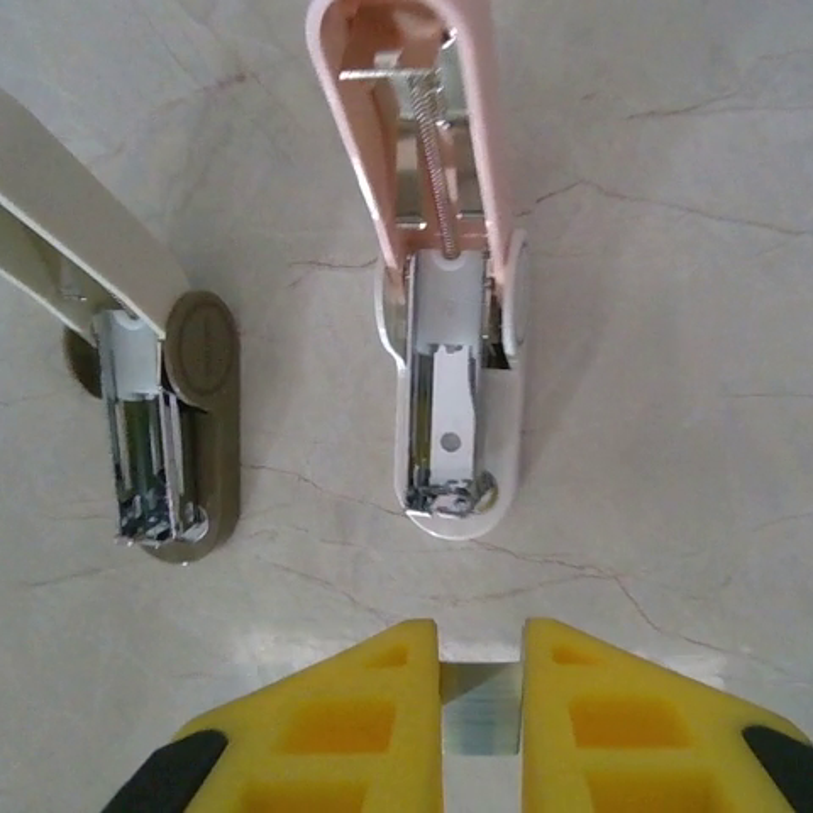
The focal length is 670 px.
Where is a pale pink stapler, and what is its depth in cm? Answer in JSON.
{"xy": [409, 68], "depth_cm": 8.4}
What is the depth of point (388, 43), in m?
0.083
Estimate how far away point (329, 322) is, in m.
0.156
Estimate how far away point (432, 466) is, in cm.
13.4
